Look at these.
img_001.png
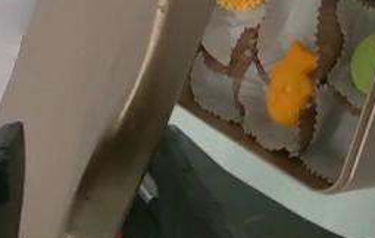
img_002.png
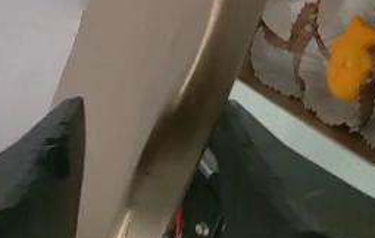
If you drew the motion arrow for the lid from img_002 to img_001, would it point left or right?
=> Left.
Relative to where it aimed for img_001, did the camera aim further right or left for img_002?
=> Left.
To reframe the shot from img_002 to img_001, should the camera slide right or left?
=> Right.
